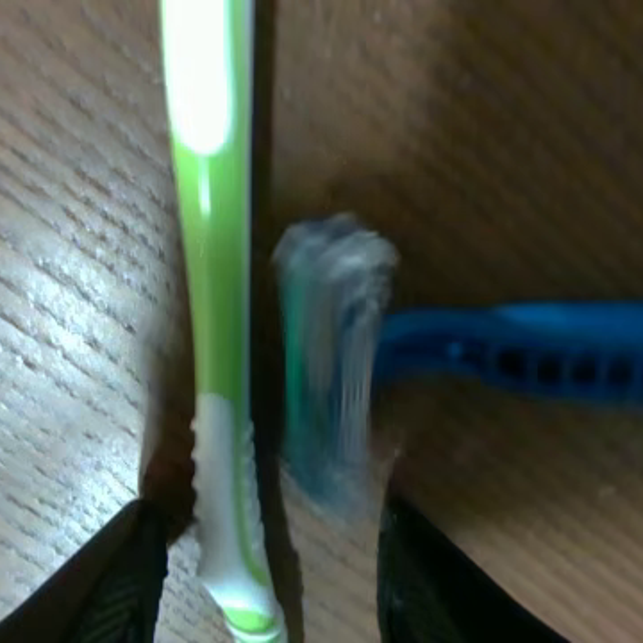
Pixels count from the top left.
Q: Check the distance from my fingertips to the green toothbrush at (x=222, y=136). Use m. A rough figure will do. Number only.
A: 0.06
